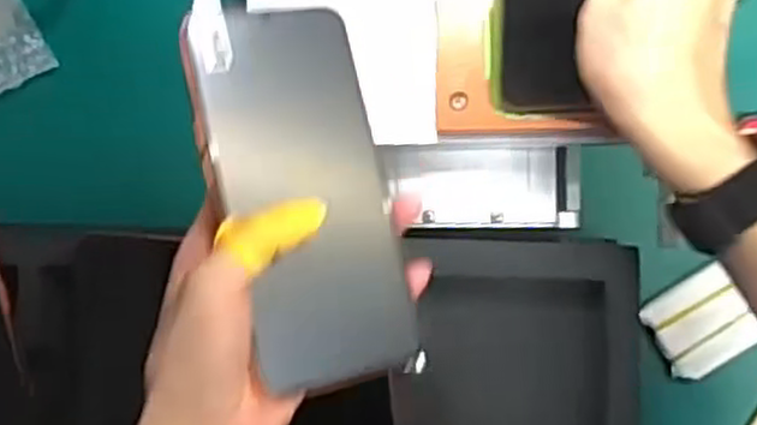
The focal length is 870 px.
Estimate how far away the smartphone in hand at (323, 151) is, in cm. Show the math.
Edge pixels: (213, 0), (319, 393)
Physical size ≈ 17.6 cm
Size in pixels = sqrt((319 - 213)^2 + (393 - 0)^2) = 407 px
Depth = focal length * physical size / size in pixels = 870 * 17.6 / 407 = 37.6 cm
